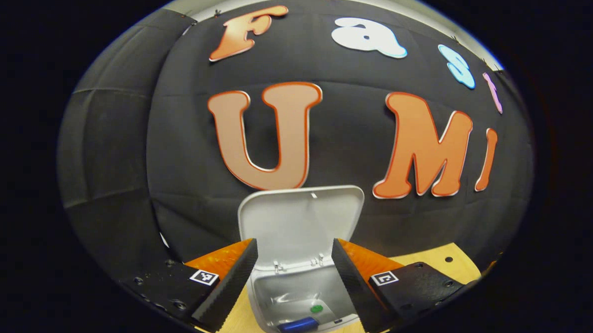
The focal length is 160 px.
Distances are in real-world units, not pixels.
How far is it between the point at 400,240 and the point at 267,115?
2.187 ft

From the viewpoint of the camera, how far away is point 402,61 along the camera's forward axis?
29.6cm

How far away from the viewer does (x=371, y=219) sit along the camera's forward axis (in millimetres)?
431

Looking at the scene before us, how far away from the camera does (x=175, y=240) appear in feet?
1.668

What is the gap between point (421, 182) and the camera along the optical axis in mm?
363

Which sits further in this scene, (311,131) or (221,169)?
(221,169)

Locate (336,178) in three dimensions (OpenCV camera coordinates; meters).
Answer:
(0.104, 0.037, 0.405)

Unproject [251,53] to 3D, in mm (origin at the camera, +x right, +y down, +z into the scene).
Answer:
(-139, -400, 366)

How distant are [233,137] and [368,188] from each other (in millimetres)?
413

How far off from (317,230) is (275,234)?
0.078 m

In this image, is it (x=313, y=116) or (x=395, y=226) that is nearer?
(x=313, y=116)

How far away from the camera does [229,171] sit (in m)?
0.482

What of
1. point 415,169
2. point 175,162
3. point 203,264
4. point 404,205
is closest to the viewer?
point 203,264

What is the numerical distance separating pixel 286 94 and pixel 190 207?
548 millimetres

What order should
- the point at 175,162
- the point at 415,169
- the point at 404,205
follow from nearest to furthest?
the point at 415,169
the point at 404,205
the point at 175,162

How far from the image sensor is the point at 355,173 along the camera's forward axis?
15.49 inches

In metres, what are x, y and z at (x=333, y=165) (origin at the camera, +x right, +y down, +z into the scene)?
(0.093, -0.003, 0.396)

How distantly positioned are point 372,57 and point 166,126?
2.380ft

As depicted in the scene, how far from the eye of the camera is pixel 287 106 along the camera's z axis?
1.123 feet

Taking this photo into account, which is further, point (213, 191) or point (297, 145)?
point (213, 191)

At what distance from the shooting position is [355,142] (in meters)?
0.371

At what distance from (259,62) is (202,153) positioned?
1.224 feet

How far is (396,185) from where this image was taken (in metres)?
0.380
